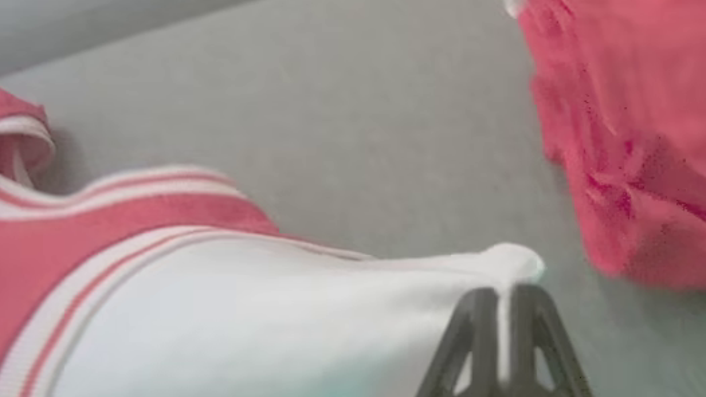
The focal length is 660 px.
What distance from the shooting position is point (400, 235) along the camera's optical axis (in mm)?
243

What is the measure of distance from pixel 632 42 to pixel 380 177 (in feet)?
0.360

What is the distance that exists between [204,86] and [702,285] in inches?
10.46

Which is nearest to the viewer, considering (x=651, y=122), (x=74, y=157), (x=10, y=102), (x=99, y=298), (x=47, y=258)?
(x=99, y=298)

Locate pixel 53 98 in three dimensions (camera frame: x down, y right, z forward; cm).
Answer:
(-5.3, -15.9, 40.3)

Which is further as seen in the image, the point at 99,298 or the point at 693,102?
the point at 693,102

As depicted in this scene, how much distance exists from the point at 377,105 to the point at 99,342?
0.189 meters

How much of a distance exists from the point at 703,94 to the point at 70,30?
555 mm

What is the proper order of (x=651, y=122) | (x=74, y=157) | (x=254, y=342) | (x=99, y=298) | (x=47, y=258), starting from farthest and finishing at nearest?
1. (x=74, y=157)
2. (x=47, y=258)
3. (x=651, y=122)
4. (x=99, y=298)
5. (x=254, y=342)

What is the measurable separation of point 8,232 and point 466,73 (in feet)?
0.615

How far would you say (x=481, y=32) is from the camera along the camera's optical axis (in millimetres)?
329

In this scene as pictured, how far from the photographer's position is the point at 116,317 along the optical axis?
14.3 cm

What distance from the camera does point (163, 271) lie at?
148mm

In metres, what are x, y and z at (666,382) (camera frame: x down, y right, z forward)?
(0.053, 0.090, 0.176)

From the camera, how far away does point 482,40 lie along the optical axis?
0.323 m

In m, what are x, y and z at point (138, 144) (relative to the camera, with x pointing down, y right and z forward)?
(-0.024, -0.096, 0.334)

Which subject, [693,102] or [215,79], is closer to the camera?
[693,102]

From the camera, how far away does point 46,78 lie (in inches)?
16.85

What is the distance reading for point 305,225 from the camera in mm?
261

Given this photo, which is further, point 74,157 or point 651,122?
point 74,157

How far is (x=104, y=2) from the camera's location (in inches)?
24.25

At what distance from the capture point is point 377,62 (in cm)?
33.2

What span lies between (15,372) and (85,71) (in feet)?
0.990
